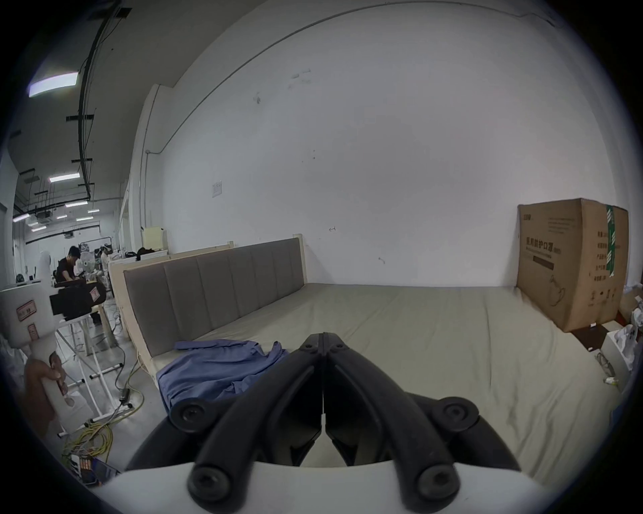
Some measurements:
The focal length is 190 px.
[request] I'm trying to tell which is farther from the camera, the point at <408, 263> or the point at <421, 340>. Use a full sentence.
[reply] As for the point at <408, 263> and the point at <421, 340>, the farther away is the point at <408, 263>.
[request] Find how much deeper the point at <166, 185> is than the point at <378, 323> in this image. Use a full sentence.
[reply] The depth of the point at <166, 185> minus the depth of the point at <378, 323> comes out to 209.7 cm.
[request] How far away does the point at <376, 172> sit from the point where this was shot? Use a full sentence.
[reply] The estimated depth of the point at <376, 172> from the camera is 110.2 cm.
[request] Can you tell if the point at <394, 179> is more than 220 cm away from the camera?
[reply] No
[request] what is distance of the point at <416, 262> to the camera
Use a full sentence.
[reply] The point at <416, 262> lies at roughly 108.3 cm from the camera.
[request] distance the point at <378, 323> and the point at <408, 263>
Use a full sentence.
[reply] A string stretched from the point at <378, 323> to the point at <408, 263> would measure 54.6 cm.
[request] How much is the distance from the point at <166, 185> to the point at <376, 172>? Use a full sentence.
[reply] The straight-line distance between the point at <166, 185> and the point at <376, 172> is 396.5 cm.
